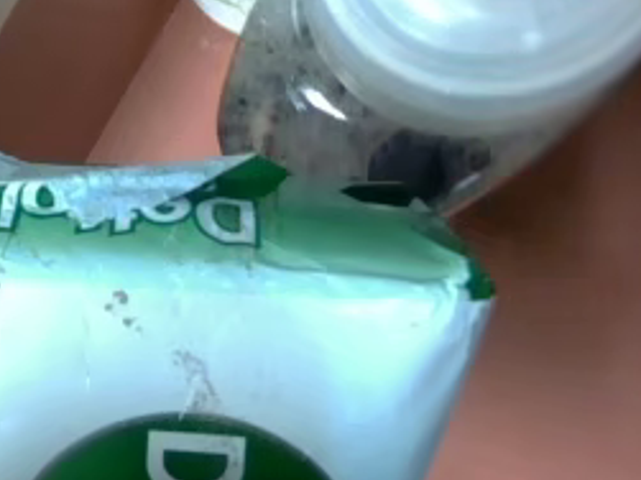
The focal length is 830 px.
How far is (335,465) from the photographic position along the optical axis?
64 millimetres

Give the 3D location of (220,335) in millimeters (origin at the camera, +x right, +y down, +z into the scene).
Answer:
(-7, 7, 60)

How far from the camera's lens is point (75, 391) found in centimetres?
6.0

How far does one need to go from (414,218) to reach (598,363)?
16.0 cm

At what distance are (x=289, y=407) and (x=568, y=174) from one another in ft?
0.564

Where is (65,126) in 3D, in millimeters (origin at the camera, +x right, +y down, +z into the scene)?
(-62, -28, 196)

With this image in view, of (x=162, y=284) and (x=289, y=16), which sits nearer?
(x=162, y=284)

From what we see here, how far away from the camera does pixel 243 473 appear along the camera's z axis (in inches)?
2.49

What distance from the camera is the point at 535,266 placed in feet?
0.723

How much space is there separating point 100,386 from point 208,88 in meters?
0.173

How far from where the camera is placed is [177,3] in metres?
0.224

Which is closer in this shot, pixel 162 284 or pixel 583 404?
pixel 162 284

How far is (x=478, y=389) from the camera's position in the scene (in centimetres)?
22.0

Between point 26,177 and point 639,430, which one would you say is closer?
point 26,177

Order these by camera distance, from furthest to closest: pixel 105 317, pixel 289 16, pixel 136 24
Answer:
pixel 136 24
pixel 289 16
pixel 105 317

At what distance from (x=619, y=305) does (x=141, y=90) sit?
13.1 centimetres

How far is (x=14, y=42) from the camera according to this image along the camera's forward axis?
15.2 centimetres

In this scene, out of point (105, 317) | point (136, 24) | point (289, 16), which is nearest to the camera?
point (105, 317)

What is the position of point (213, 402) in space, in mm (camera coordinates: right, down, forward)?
(-8, 12, 61)

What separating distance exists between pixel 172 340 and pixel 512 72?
58 millimetres

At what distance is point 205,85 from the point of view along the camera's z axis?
0.224 meters

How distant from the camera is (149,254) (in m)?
0.060

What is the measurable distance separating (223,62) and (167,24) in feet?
0.062
